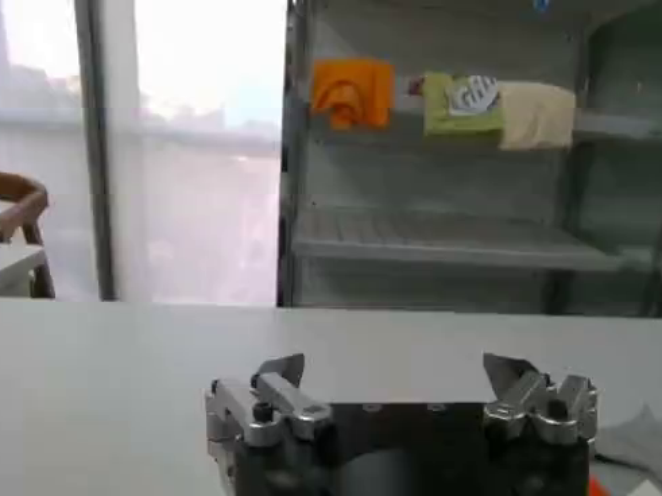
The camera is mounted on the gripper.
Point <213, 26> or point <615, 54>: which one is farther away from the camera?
point <213, 26>
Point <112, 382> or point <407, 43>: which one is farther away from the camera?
point <407, 43>
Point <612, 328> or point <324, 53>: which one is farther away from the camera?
point <324, 53>
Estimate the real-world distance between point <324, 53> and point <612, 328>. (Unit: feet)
3.8
